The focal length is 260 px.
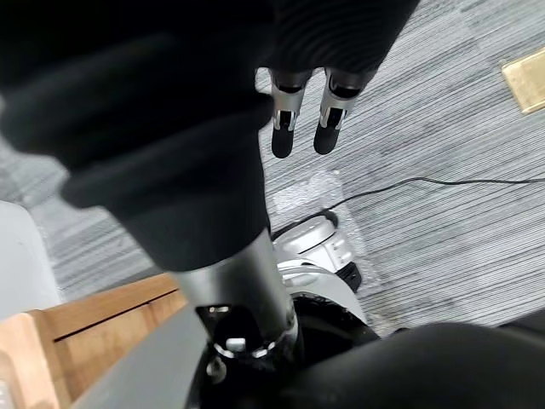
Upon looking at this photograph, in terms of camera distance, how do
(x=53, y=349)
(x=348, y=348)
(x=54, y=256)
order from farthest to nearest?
(x=54, y=256)
(x=53, y=349)
(x=348, y=348)

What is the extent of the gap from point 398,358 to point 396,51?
847 millimetres

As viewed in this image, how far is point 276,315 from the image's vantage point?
0.250ft

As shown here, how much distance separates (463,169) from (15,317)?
92.2 centimetres

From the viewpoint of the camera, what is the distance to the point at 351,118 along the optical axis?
2.356 feet

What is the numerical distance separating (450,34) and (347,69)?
835 mm

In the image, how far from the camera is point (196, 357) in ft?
0.245

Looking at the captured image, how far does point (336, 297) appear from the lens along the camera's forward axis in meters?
0.223

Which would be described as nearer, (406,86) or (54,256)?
(406,86)

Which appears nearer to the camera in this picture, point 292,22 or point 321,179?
point 292,22

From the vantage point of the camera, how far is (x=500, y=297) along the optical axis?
2.127 feet

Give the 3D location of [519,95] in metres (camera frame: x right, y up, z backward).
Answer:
(0.628, 0.295, -0.622)

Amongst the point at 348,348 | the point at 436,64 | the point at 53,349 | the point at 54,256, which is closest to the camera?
the point at 348,348

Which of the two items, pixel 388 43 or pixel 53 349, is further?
pixel 53 349

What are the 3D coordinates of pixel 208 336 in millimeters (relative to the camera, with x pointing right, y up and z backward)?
(-17, -36, -77)

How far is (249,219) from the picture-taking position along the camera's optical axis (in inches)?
2.49

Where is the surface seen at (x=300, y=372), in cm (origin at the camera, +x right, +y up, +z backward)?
(1.0, -4.5, -7.4)

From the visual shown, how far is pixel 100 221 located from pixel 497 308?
1252 millimetres

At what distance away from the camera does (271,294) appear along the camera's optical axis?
2.89 inches

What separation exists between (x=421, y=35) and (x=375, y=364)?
2.898 feet

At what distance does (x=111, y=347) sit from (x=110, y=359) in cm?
1.7

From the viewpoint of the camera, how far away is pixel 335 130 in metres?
0.163

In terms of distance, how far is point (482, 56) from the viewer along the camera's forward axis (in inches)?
25.20
